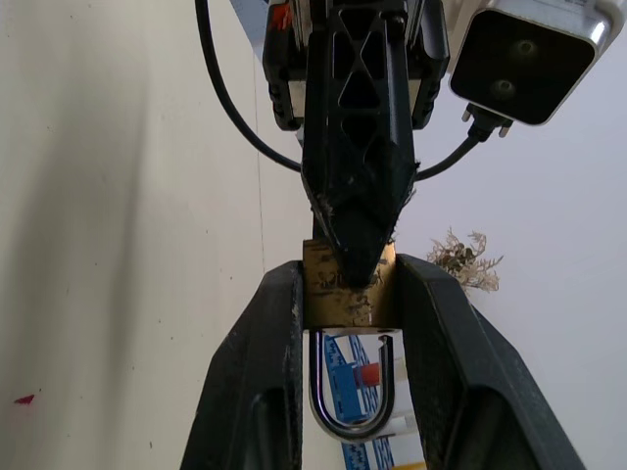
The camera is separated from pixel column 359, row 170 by 0.088 m.
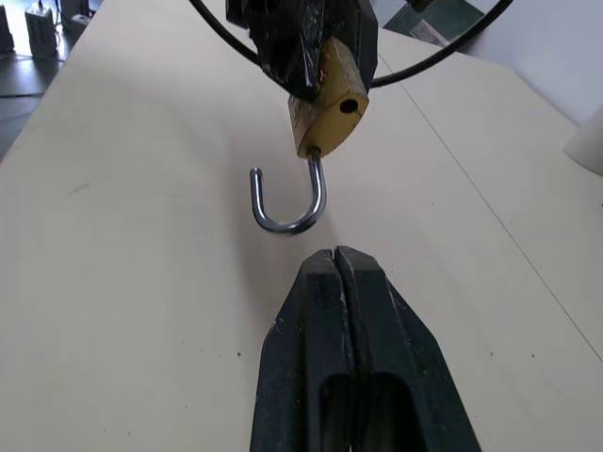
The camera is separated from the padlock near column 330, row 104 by 0.108 m.
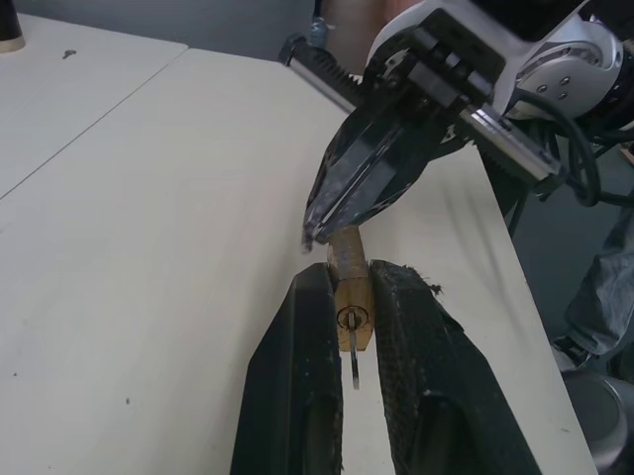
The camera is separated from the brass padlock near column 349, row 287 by 0.094 m.
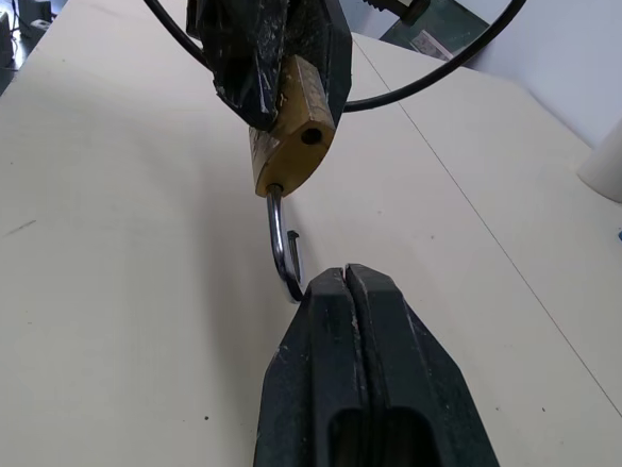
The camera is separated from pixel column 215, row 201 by 0.274 m.
